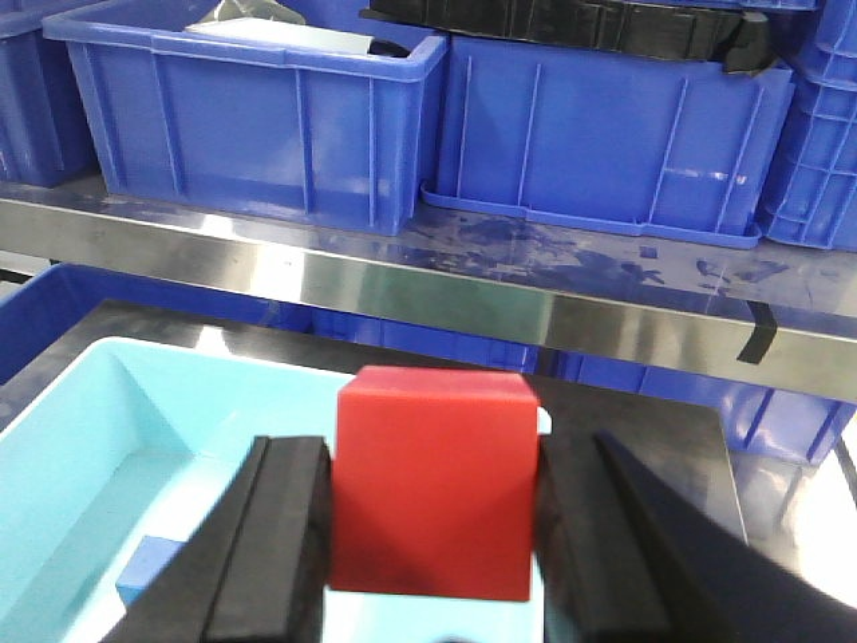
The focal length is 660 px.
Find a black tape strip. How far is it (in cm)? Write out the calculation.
Pixel: (759, 334)
Endpoints: (753, 363), (764, 303)
Apparent span = sqrt((764 - 753)**2 + (363 - 303)**2) = 61 px
True span ~ 5.2 cm
Depth = focal length * true span / apparent span = 660 * 5.2 / 61 = 56.3 cm
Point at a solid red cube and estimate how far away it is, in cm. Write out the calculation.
Pixel: (435, 484)
Endpoints: (427, 593), (440, 369)
Apparent span = sqrt((440 - 427)**2 + (593 - 369)**2) = 224 px
True span ~ 3.8 cm
Depth = focal length * true span / apparent span = 660 * 3.8 / 224 = 11.2 cm
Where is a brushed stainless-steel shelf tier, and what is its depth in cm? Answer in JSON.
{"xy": [536, 273], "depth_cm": 58.3}
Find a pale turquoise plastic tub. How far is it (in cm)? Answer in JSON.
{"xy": [79, 444], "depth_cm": 44.4}
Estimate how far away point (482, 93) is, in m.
0.657
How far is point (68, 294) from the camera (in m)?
1.187
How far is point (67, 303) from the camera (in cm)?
118.9
